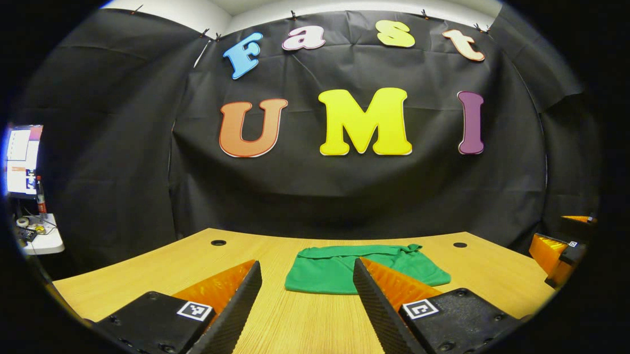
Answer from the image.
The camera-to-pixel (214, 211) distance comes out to 0.69 m.
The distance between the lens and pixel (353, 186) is 0.64 m.
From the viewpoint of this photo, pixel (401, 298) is 0.07 m away.
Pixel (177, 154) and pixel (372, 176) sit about 0.88 m from each other.
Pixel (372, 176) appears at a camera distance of 0.63 m.
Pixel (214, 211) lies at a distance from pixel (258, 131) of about 0.43 m.
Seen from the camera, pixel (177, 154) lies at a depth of 0.70 m.
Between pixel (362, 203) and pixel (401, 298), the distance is 0.59 m.
